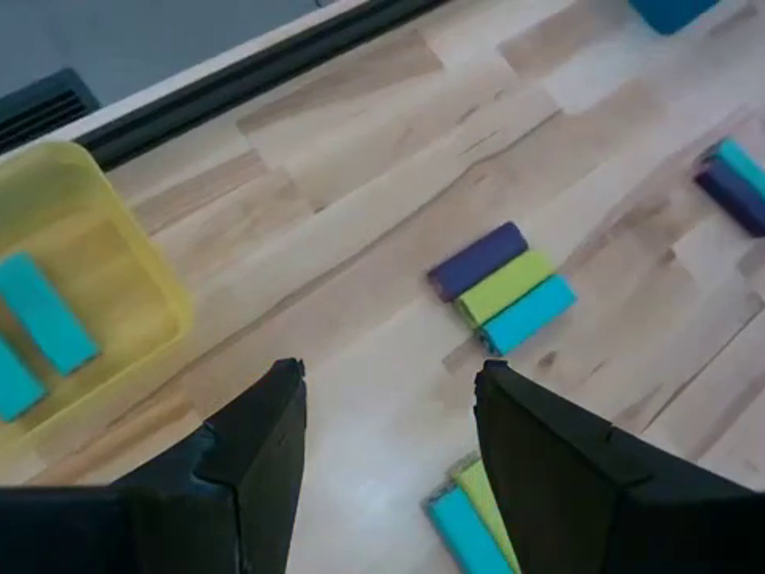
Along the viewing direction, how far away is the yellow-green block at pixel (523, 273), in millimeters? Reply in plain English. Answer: The depth of the yellow-green block at pixel (523, 273) is 368 millimeters.
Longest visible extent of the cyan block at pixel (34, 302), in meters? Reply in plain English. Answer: Physically, the cyan block at pixel (34, 302) is about 0.076 meters in length.
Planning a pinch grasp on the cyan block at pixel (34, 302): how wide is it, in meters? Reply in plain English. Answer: The cyan block at pixel (34, 302) has a width of 0.025 meters.
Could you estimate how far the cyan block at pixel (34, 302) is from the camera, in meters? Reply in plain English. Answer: The camera is separated from the cyan block at pixel (34, 302) by 0.296 meters.
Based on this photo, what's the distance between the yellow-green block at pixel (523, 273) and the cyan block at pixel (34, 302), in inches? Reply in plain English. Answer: The cyan block at pixel (34, 302) lies at a distance from the yellow-green block at pixel (523, 273) of about 12.4 inches.
